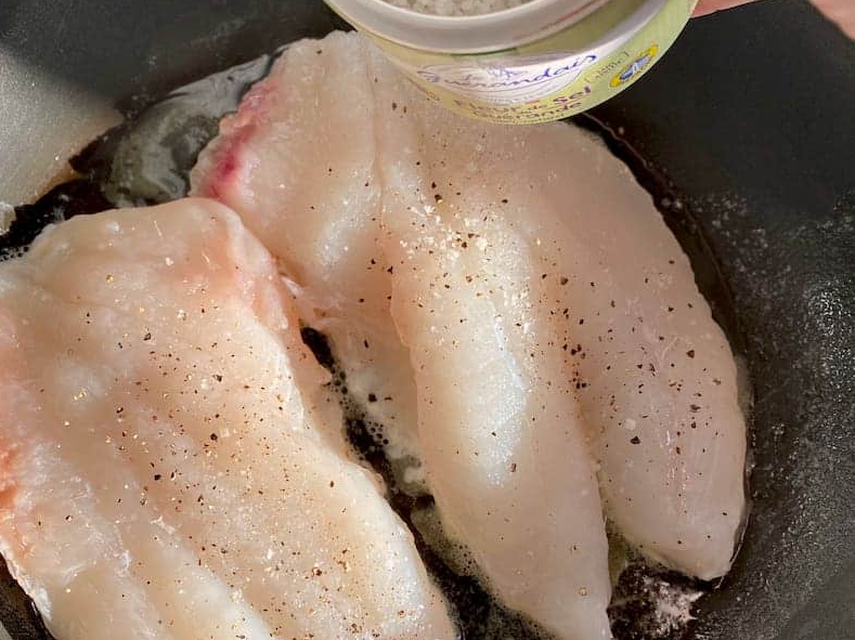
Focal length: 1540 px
What is the distance between the white fish fillet located at (505,324) and the spot at pixel (309,458), measured point to point?
A: 124 mm
B: 65 mm
B

How distant is the spot at pixel (275,307) from the spot at pixel (821,416)?
A: 76 mm
B: 36 mm
C: 336 mm
D: 160 mm
D

distance from camera to the spot at pixel (438,165)?
A: 660 mm
B: 429 mm
B

what is distance of the white fish fillet located at (505,324) to the camera
A: 420 mm
B: 288 mm
A

How far does the camera sit from the spot at pixel (821,416)?
A: 444 mm
B: 648 mm
A

Estimate the distance from the camera to the spot at pixel (275,307).
A: 436 mm
B: 227 mm
C: 837 mm
A

what is distance of the spot at pixel (309,458) to the camera
A: 422 mm
B: 741 mm
A

